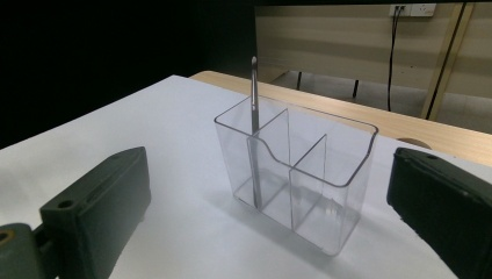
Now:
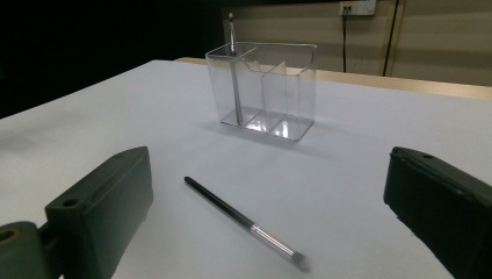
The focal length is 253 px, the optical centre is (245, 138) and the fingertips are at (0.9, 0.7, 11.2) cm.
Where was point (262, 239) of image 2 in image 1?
out of view
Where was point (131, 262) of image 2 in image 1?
out of view
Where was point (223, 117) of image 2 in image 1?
[236, 188]
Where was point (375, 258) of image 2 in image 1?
out of view
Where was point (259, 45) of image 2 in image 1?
[290, 106]
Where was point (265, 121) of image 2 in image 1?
[290, 206]
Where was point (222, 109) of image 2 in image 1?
[234, 178]
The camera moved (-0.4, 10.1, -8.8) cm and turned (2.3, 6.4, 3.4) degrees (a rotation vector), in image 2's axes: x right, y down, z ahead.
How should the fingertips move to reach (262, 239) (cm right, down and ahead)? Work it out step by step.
Same point in image 1: out of view, so can't triangulate
Estimated depth ~ 20.4 cm
Right of the camera = (x - centre x) * depth / focal length = (262 - 245) * 20.4 / 253 = 1.4 cm
Down from the camera = (y - centre y) * depth / focal length = (239 - 138) * 20.4 / 253 = 8.1 cm
Offset = (right, down, depth) - fingertips = (1.4, 8.1, 20.4) - (0.9, 0.7, 11.2) = (0.5, 7.4, 9.2) cm
Would closing now pinch that exact spot? no
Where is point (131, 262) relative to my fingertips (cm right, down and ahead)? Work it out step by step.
Same point in image 1: out of view, so can't triangulate
Estimated depth ~ 20.2 cm
Right of the camera = (x - centre x) * depth / focal length = (131 - 245) * 20.2 / 253 = -9.1 cm
Down from the camera = (y - centre y) * depth / focal length = (262 - 138) * 20.2 / 253 = 9.9 cm
Offset = (right, down, depth) - fingertips = (-9.1, 9.9, 20.2) - (0.9, 0.7, 11.2) = (-10.0, 9.2, 9.0) cm
Would closing now pinch that exact spot? no
